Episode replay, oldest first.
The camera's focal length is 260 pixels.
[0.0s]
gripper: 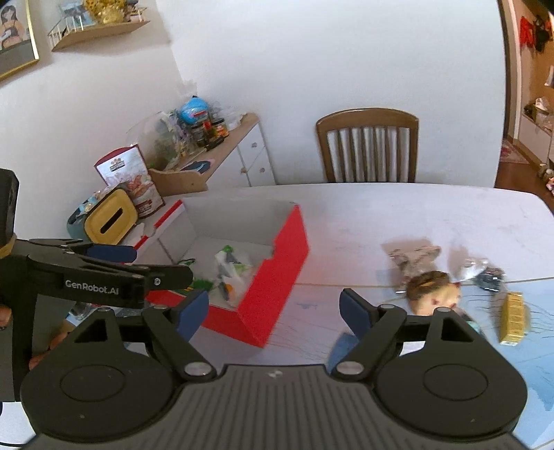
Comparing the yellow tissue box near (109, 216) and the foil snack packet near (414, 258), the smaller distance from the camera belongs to the foil snack packet.
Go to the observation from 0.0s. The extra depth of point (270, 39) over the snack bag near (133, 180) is 23 centimetres.
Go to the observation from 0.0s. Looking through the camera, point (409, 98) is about 93 centimetres away.
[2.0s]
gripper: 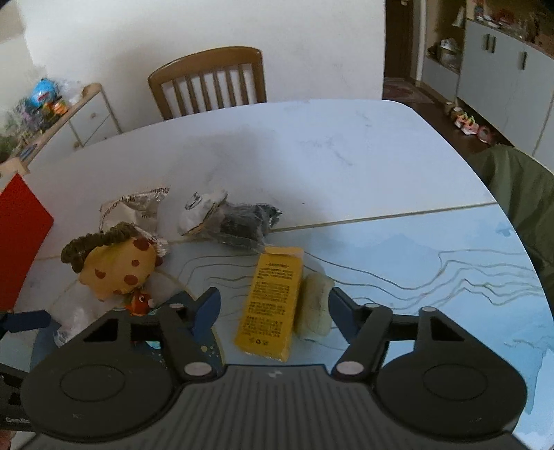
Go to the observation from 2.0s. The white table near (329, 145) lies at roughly 32 centimetres from the camera.
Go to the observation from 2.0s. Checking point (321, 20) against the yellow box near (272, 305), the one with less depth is the yellow box near (272, 305).
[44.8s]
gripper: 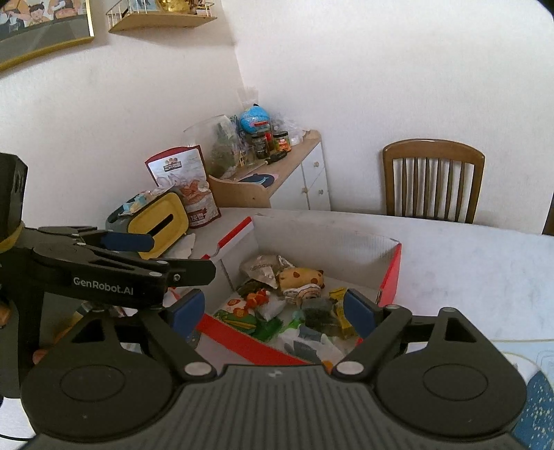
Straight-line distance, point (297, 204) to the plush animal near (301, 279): 55 centimetres.
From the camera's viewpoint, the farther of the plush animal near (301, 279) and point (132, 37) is point (132, 37).
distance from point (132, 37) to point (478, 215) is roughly 163 centimetres
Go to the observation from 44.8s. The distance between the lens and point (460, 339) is 7 centimetres.
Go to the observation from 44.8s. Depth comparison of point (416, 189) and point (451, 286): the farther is point (416, 189).
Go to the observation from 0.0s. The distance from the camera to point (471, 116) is 87 centimetres.
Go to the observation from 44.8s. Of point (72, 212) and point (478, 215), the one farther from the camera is point (478, 215).
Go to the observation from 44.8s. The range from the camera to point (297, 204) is 92 centimetres.
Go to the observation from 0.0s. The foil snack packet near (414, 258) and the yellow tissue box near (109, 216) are 72 centimetres apart.
